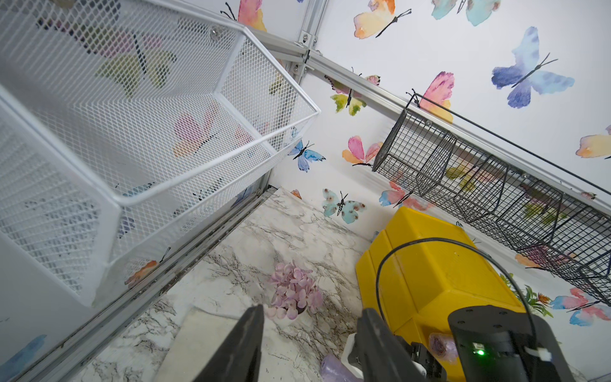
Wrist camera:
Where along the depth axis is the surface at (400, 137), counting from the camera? ~53.5 cm
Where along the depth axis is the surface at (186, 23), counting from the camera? ~20.6 cm
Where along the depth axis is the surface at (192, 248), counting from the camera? ~48.2 cm
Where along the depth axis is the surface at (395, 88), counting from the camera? ~50.6 cm
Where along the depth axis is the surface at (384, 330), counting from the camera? ~7.7 cm
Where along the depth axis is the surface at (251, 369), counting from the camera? ~8.2 cm
